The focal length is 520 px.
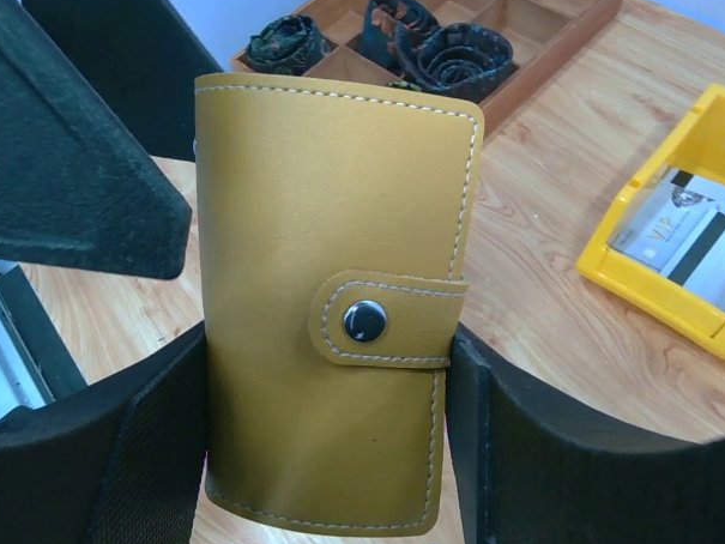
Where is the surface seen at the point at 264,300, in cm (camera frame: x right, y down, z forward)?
(-2.2, 0.6, 11.4)

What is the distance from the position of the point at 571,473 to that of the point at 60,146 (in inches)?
3.11

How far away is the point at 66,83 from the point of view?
0.223 ft

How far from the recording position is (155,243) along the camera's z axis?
0.078m

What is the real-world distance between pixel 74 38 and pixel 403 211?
4.40 inches

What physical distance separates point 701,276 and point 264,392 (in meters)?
0.406

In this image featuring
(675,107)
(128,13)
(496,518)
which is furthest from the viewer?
(675,107)

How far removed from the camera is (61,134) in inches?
2.76

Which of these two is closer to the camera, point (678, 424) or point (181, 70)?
point (181, 70)

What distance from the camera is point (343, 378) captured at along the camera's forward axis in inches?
4.53

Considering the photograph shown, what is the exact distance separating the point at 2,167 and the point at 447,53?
19.80 inches

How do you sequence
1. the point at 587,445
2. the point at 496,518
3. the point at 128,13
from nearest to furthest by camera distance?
the point at 587,445 < the point at 496,518 < the point at 128,13

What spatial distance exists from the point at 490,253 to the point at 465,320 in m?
0.068

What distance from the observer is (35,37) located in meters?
0.066

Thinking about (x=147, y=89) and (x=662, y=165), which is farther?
(x=662, y=165)

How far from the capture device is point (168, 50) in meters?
0.150

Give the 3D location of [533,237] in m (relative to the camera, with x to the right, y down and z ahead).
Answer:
(0.151, -0.030, 0.455)

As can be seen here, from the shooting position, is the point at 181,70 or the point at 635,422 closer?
the point at 181,70

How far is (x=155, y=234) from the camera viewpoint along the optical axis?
7.7cm

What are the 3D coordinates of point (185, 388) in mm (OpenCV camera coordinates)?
(-38, 25, 111)

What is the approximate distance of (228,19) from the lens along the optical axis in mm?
561

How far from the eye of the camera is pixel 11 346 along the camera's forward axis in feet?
1.557
